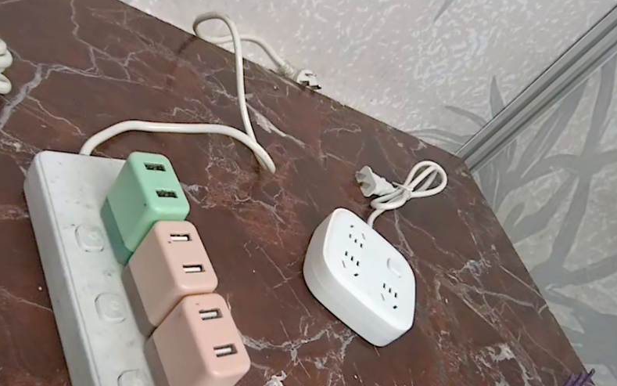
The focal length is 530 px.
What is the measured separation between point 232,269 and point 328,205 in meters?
0.17

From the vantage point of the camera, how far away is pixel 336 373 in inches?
15.36

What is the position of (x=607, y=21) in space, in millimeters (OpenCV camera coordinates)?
(401, -213, 820)

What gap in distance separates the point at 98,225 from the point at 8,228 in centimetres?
5.3

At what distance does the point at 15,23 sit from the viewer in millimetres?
398

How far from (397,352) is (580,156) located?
511 mm

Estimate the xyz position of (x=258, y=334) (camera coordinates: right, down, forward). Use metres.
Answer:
(-0.037, 0.094, 0.361)

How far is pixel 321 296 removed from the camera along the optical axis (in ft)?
1.39

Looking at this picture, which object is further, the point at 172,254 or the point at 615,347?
the point at 615,347

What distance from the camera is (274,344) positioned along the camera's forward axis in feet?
1.20

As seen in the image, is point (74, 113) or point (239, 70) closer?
point (74, 113)

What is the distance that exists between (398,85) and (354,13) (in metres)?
0.14

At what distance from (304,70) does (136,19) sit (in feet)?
0.76

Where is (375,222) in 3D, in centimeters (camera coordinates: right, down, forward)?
(6.7, 3.3, 58.0)

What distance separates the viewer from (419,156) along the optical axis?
2.548ft

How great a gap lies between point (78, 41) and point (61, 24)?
0.066ft

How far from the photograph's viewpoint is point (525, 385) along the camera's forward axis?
1.859 feet

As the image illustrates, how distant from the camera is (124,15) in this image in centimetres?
50.9

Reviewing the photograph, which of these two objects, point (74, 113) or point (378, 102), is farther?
point (378, 102)

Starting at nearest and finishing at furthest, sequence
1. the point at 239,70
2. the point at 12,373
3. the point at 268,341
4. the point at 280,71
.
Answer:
the point at 12,373 → the point at 268,341 → the point at 239,70 → the point at 280,71

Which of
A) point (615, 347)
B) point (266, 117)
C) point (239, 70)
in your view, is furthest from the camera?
point (615, 347)

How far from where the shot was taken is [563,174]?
83.9 centimetres

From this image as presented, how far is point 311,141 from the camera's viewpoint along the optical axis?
59.8 cm
